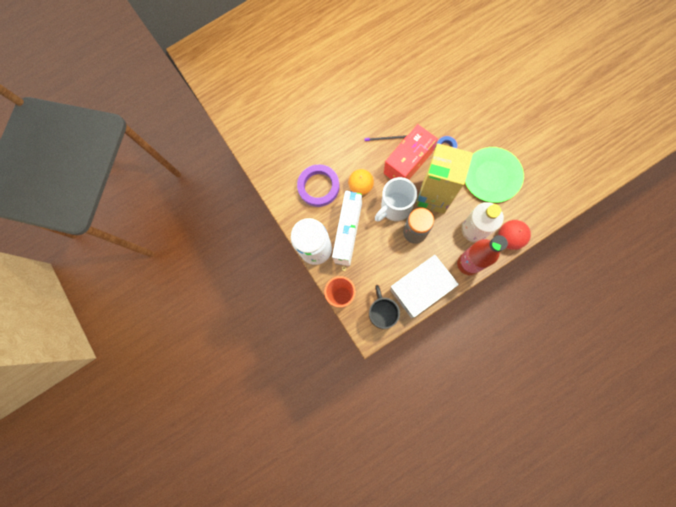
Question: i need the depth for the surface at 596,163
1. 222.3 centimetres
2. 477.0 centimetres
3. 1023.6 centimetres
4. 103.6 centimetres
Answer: 4

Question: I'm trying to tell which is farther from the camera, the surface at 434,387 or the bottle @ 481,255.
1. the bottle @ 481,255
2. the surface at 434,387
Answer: 2

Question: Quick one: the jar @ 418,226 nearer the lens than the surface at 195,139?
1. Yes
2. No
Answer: 1

